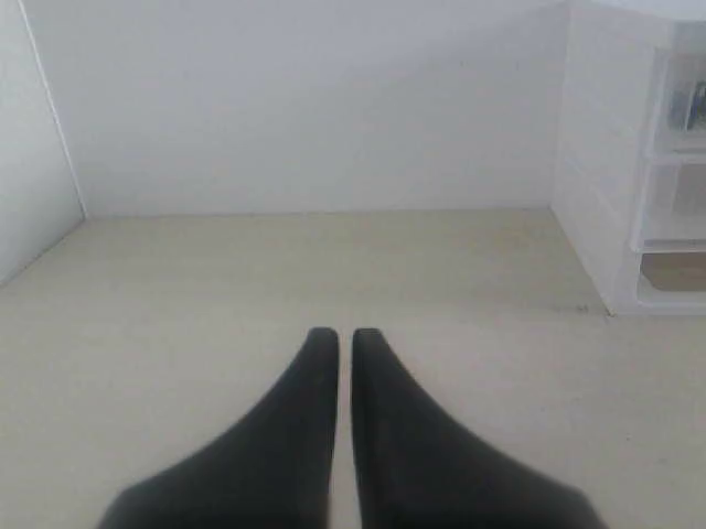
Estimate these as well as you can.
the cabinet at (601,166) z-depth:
19.1 inches.
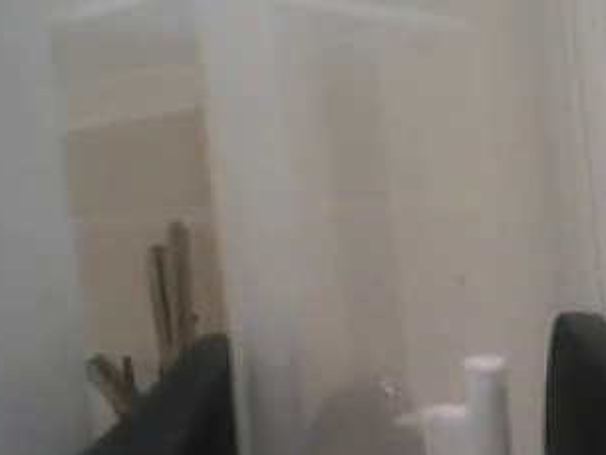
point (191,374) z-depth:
4.5 inches.
